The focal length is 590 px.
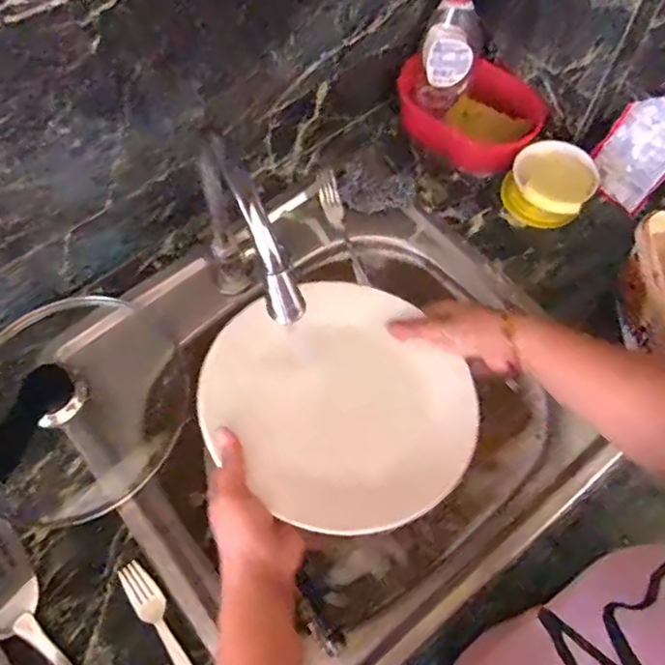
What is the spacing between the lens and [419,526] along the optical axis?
585 mm

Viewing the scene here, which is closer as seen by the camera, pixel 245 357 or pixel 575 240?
pixel 245 357

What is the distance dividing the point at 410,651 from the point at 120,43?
0.59m

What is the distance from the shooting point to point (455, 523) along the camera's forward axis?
0.59 m

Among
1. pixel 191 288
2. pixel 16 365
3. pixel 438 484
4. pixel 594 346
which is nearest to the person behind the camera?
pixel 594 346

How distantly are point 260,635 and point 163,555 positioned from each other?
0.558ft

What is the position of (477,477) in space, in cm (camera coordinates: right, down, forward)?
(14.8, 14.8, 60.8)

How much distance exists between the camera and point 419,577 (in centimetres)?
56.4

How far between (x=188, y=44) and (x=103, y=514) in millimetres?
452

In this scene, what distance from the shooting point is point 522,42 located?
70.8 centimetres

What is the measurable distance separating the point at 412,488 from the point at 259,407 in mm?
163

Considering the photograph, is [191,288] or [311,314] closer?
[311,314]

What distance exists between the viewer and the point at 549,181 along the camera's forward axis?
0.67 metres

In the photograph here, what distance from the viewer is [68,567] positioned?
21.58 inches

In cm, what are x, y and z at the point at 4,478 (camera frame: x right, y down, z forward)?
(-32.9, 14.7, 59.5)

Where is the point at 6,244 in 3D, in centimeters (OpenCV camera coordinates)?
(-31.9, -8.7, 58.1)

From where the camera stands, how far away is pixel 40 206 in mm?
573

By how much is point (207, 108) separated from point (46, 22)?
17.8 centimetres

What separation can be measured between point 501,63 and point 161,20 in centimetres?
43.2

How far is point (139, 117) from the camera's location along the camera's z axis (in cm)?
56.9

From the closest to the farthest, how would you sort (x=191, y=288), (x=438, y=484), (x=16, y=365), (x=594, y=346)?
1. (x=594, y=346)
2. (x=438, y=484)
3. (x=16, y=365)
4. (x=191, y=288)

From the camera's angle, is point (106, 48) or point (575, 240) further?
point (575, 240)

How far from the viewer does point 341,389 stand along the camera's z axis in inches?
22.79
